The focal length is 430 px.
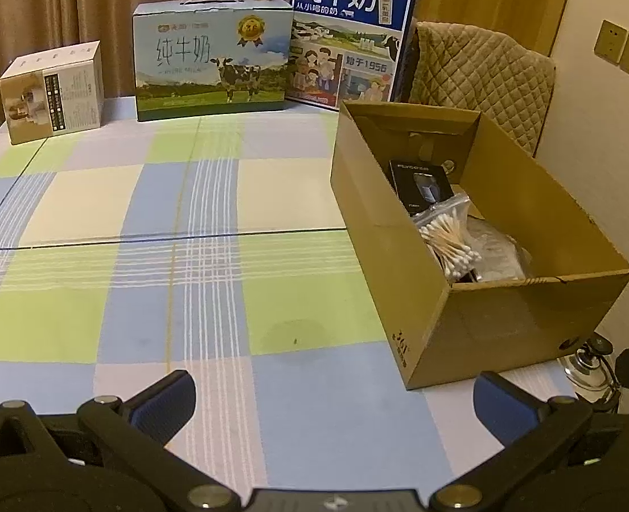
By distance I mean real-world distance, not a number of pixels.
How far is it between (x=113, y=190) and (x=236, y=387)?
0.36 metres

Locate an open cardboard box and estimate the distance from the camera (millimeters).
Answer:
[529, 308], 310 millimeters

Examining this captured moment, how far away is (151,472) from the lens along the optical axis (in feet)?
0.21

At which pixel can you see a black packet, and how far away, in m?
(416,182), 0.542 m

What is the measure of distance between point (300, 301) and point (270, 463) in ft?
0.58

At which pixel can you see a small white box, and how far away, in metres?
(52, 91), 0.592 metres

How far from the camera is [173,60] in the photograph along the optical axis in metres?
0.64

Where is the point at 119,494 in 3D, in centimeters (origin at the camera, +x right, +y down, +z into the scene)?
(-3.2, 3.8, 5.5)

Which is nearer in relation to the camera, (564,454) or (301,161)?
(564,454)

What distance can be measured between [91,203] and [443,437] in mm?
510

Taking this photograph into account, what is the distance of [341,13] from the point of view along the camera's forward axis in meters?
0.67

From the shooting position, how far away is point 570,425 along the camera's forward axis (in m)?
0.07

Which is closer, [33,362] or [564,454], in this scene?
[564,454]

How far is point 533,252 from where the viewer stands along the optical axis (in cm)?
47.3

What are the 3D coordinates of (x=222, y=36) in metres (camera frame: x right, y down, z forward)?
(-0.158, -0.370, 0.641)

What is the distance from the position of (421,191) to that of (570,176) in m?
0.62

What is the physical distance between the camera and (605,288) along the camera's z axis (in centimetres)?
31.9

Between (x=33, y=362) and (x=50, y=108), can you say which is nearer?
(x=33, y=362)

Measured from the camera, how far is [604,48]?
2.336 ft

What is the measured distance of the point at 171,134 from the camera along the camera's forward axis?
671mm
